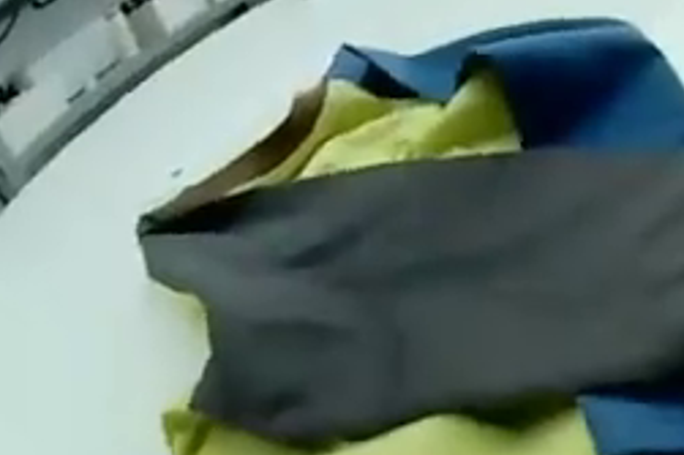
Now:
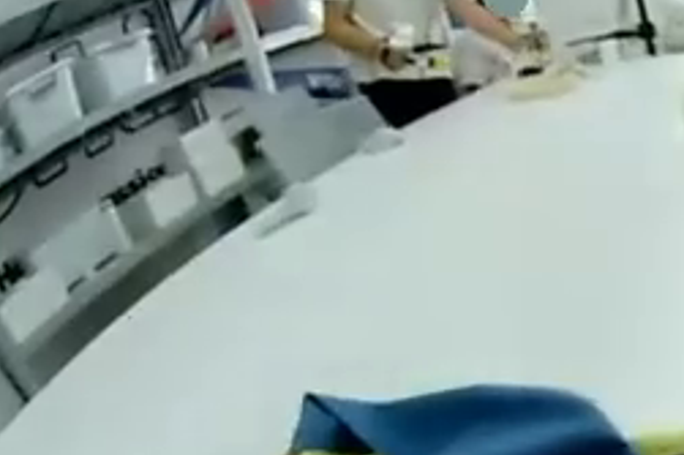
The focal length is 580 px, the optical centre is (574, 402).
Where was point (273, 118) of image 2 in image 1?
out of view
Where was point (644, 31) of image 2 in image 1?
out of view
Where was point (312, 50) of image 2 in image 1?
out of view
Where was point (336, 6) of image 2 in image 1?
out of view
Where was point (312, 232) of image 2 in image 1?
out of view
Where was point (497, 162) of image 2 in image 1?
out of view
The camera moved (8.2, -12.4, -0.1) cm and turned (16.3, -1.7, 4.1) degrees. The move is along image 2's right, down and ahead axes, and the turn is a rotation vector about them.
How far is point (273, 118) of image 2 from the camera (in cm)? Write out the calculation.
In image 1: out of view, so can't triangulate
Depth by eye ≈ 185.2 cm
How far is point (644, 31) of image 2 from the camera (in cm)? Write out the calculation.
In image 1: out of view, so can't triangulate
Depth by eye ≈ 183.4 cm
